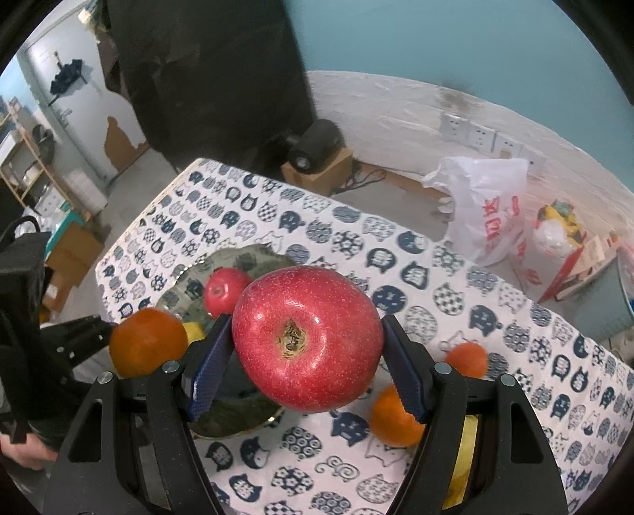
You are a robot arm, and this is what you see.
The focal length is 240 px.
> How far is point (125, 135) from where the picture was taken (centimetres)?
Approximately 167.4 centimetres.
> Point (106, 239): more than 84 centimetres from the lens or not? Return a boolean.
True
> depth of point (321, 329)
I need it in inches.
Roughly 3.2 inches from the viewpoint.
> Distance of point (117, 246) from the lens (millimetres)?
455 millimetres, roughly.
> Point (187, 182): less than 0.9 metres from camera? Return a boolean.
True
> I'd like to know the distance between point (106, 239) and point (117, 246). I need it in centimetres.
About 125.5 centimetres.
